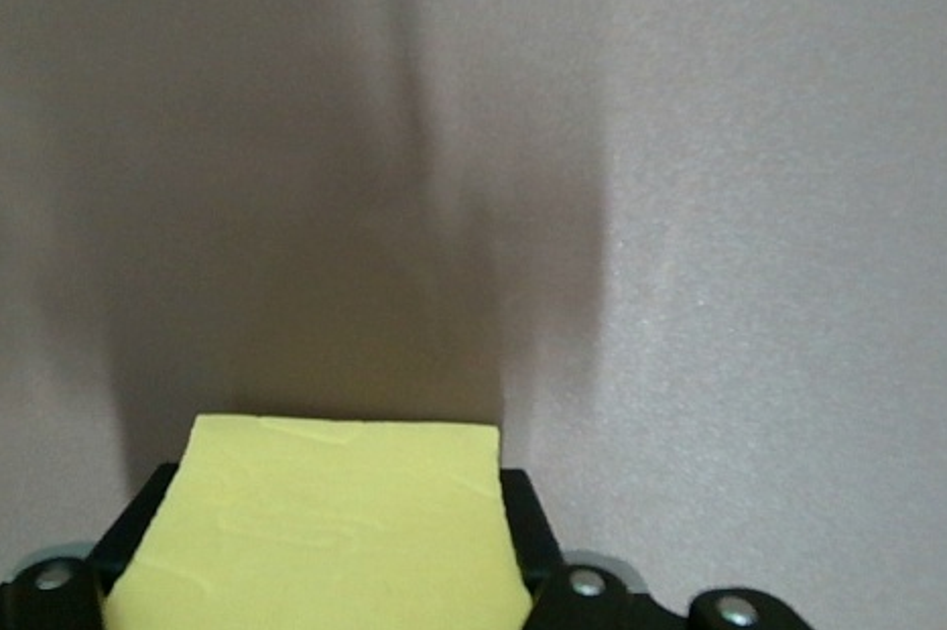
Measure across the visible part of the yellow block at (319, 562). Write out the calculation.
Actual size ≈ 5.8 cm
Opposite edges: (133, 562), (515, 562)
Size in pixels = 515 − 133 = 382 px
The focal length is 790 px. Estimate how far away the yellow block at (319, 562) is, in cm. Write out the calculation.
Depth = focal length × actual size ÷ size in pixels = 790 × 5.8 ÷ 382 = 12.0 cm
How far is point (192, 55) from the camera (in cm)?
14.3
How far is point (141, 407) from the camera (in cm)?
16.6
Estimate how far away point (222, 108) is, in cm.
14.6
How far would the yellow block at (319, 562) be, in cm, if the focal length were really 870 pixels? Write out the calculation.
Depth = focal length × actual size ÷ size in pixels = 870 × 5.8 ÷ 382 = 13.2 cm
